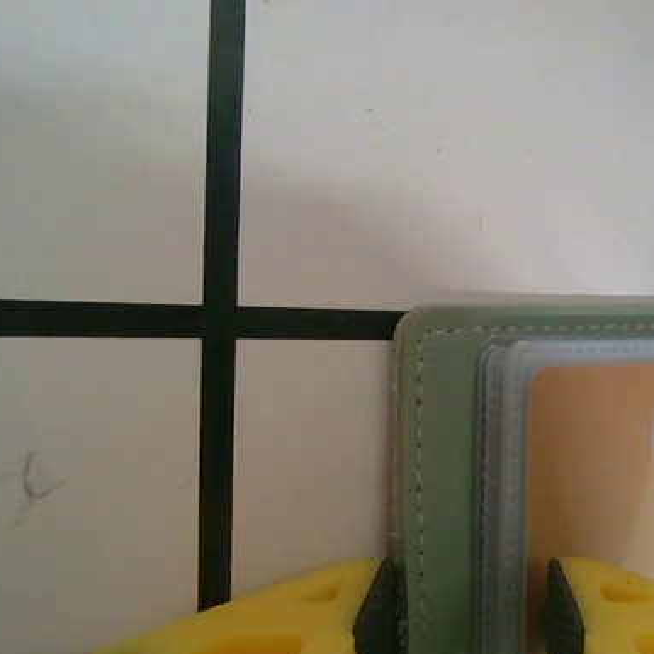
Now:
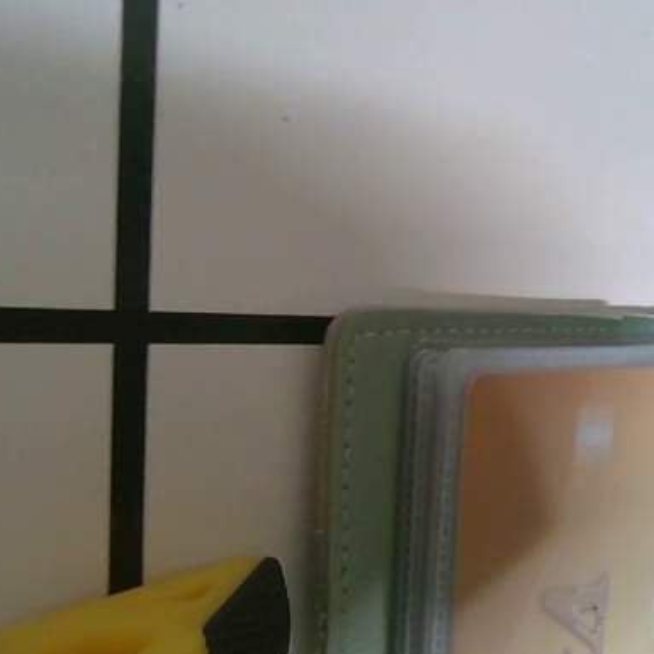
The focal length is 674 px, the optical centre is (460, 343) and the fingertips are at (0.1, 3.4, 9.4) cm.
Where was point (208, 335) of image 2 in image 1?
[290, 330]
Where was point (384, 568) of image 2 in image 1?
[462, 571]
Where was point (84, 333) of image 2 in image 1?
[175, 328]
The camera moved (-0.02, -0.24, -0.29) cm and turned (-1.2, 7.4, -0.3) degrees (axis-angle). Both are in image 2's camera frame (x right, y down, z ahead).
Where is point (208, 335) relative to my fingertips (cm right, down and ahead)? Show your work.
Same point in image 1: (290, 330)
Lens distortion: small
Corrected for the turn = (290, 330) rotated by (1.2, -7.4, 0.3) degrees = (194, 314)
Disparity in y = 314 - 335 = -21 px
Pixels from centre = 314 - 343 = -29 px
Depth = (focal length · move down - pixels from centre · move ahead) / disparity = (674 · (-0.24) - (-29) · (-0.29)) / (-21) = (-161.76 - 8.41) / (-21) = -170.17 / (-21) = 8.1 cm
Right of the camera = (x - centre x) · depth / focal length = (208 - 460) · 8.1 / 674 = -3.0 cm
Down from the camera = (y - centre y) · depth / focal length = (335 - 343) · 8.1 / 674 = -0.1 cm
Offset = (right, down, depth) - fingertips = (-3.0, -0.1, 8.1) - (0.1, 3.4, 9.4) = (-3.1, -3.5, -1.3) cm
If I closed now, would that point be between the fingertips? no
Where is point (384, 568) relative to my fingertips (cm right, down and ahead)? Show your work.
Same point in image 1: (462, 571)
Lens distortion: small
Corrected for the turn = (462, 571) rotated by (1.2, -7.4, 0.3) degrees = (374, 557)
Disparity in y = 557 - 568 = -11 px
Pixels from centre = 557 - 343 = 214 px
Depth = (focal length · move down - pixels from centre · move ahead) / disparity = (674 · (-0.24) - 214 · (-0.29)) / (-11) = (-161.76 - (-62.06)) / (-11) = -99.7 / (-11) = 9.1 cm
Right of the camera = (x - centre x) · depth / focal length = (384 - 460) · 9.1 / 674 = -1.0 cm
Down from the camera = (y - centre y) · depth / focal length = (568 - 343) · 9.1 / 674 = 3.0 cm
Offset = (right, down, depth) - fingertips = (-1.0, 3.0, 9.1) - (0.1, 3.4, 9.4) = (-1.1, -0.4, -0.3) cm
If I closed now, would that point be between the fingertips? yes
